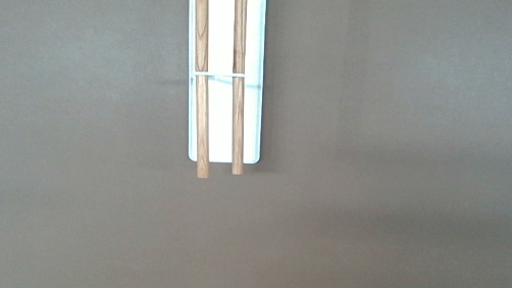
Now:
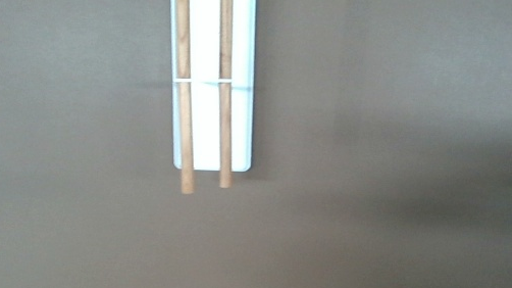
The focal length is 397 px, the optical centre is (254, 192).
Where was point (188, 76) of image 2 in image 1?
[205, 69]
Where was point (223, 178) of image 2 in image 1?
[236, 165]
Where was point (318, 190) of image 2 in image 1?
[324, 183]
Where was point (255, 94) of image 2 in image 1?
[264, 91]
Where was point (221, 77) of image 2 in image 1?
[235, 71]
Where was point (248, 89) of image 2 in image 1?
[258, 87]
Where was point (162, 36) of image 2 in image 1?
[180, 37]
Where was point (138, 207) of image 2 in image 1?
[152, 198]
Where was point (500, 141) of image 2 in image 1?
[494, 137]
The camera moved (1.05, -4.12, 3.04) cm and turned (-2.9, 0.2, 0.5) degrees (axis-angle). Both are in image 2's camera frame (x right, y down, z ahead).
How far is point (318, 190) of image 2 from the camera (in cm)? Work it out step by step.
In image 1: (324, 183)
Lens distortion: small
Corrected for the turn = (324, 183) rotated by (2.9, -0.2, -0.5) degrees = (323, 162)
Parallax in y = 162 - 190 = -28 px
Pixels from centre = 162 - 192 = -30 px
Depth = (focal length × move down - pixels from centre × move ahead) / parallax = (397 × (-4.12) - (-30) × 3.04) / (-28) = (-1635.64 - (-91.2)) / (-28) = -1544.44 / (-28) = 55.2 cm
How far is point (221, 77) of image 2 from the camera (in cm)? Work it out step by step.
In image 1: (235, 71)
Lens distortion: small
Corrected for the turn = (235, 71) rotated by (2.9, -0.2, -0.5) degrees = (232, 49)
Parallax in y = 49 - 77 = -28 px
Pixels from centre = 49 - 192 = -143 px
Depth = (focal length × move down - pixels from centre × move ahead) / parallax = (397 × (-4.12) - (-143) × 3.04) / (-28) = (-1635.64 - (-434.72)) / (-28) = -1200.92 / (-28) = 42.9 cm
